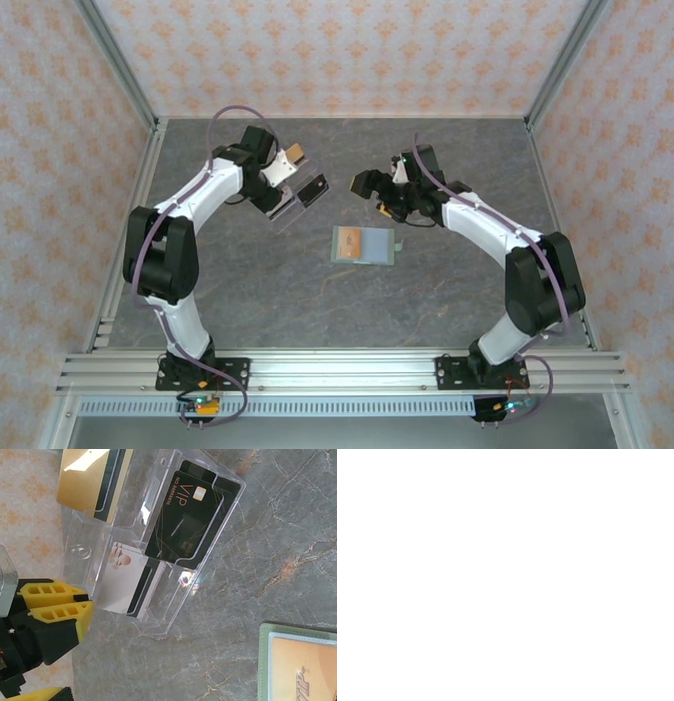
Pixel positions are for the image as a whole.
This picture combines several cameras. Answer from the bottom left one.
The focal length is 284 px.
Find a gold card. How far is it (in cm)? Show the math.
Position in the image: (91, 470)
Opposite edges: (61, 459), (124, 477)
Size in the image = √((124 − 61)² + (477 − 459)²) = 66 px
Actual size ≈ 5.7 cm
Distance = focal length × actual size / size in the image = 284 × 5.7 / 66 = 24.5 cm
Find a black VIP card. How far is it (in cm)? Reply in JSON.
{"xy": [188, 517], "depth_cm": 25.3}
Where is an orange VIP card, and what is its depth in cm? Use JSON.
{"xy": [304, 694], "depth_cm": 20.6}
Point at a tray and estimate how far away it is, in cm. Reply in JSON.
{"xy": [174, 607], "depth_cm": 32.8}
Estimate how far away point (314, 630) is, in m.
0.21
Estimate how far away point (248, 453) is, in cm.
23.9
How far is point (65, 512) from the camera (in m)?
0.59
